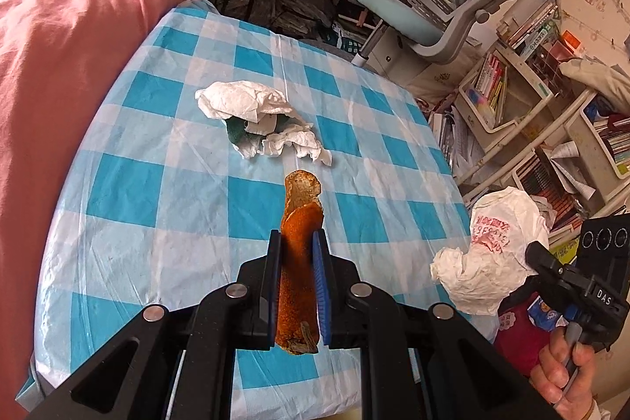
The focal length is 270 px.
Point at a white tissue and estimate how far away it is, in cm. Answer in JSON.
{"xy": [257, 103], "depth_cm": 23.5}
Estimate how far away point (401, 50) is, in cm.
104.7
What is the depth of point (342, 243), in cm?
23.8
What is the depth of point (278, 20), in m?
1.265
